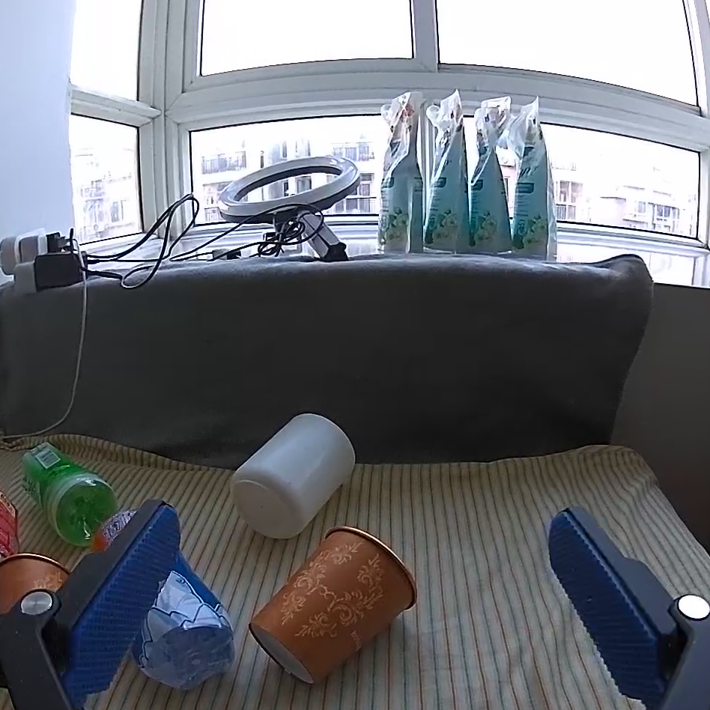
**Question:** Turn this photo 90° to the right: does the orange paper cup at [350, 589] end up below or above the green bottle at [76, 498]?
**Answer:** below

**Question:** In the horizontal range covered by the green bottle at [76, 498] and the white jar, is the green bottle at [76, 498] at the left or right end?
**Answer:** left

